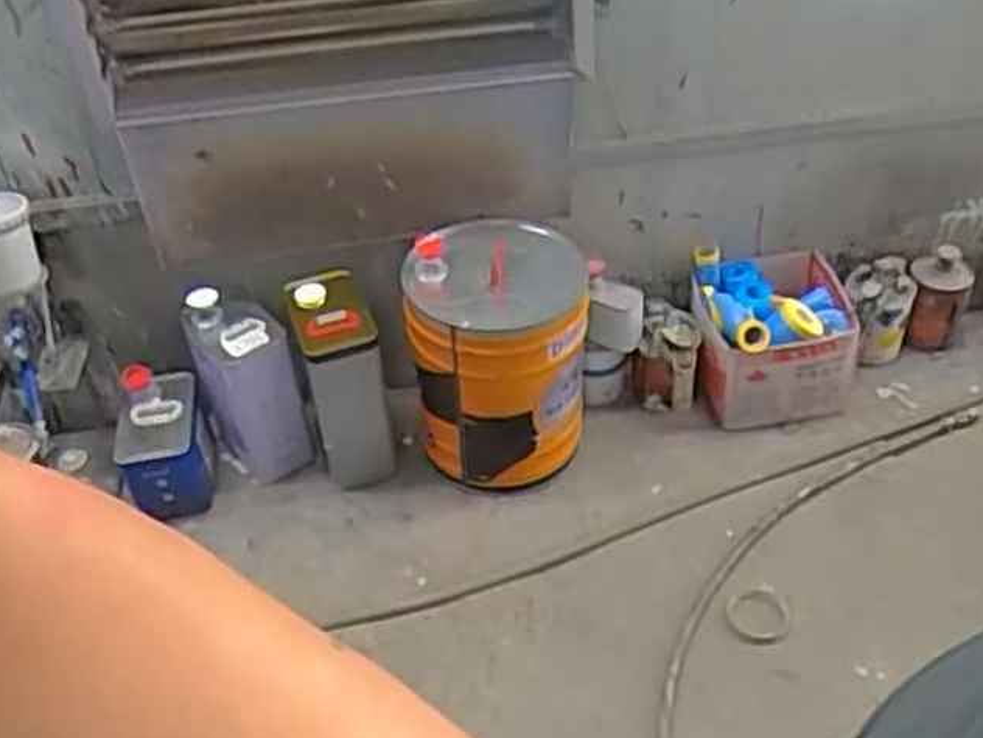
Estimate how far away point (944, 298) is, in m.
1.74
